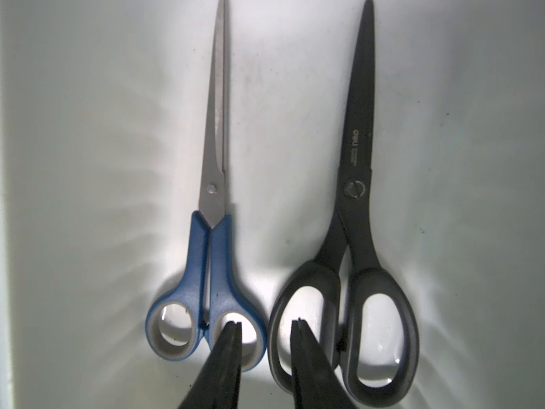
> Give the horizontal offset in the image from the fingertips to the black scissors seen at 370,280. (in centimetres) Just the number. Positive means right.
+5.0
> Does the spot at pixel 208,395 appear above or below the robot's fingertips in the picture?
below
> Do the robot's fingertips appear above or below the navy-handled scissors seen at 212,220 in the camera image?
below
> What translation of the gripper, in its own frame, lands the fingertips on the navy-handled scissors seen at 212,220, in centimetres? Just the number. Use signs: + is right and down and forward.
(-2.6, -2.7, +3.8)
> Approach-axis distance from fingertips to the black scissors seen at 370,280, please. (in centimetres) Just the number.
1.8
